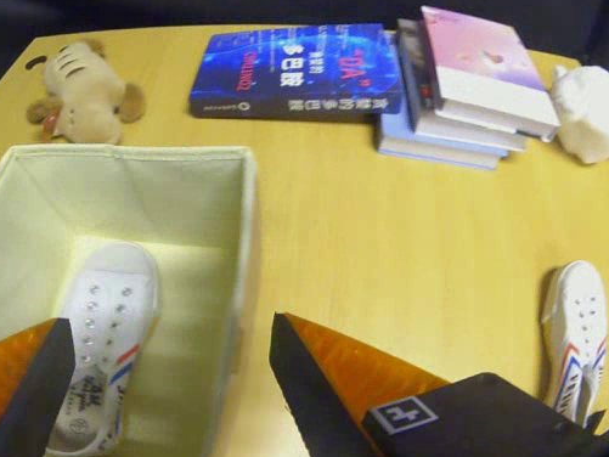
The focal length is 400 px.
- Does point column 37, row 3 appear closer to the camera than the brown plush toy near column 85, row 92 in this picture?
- No.
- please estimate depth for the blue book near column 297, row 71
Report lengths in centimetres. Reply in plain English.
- In this image, the depth of the blue book near column 297, row 71 is roughly 48 centimetres.
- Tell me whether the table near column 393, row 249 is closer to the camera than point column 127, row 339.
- No.
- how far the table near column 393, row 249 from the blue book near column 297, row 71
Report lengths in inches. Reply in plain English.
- The table near column 393, row 249 and the blue book near column 297, row 71 sit about 11 inches from each other.
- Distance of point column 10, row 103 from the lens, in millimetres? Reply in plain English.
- Point column 10, row 103 is at a depth of 524 millimetres.
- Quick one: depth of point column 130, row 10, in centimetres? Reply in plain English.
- Point column 130, row 10 appears at a camera distance of 61 centimetres.
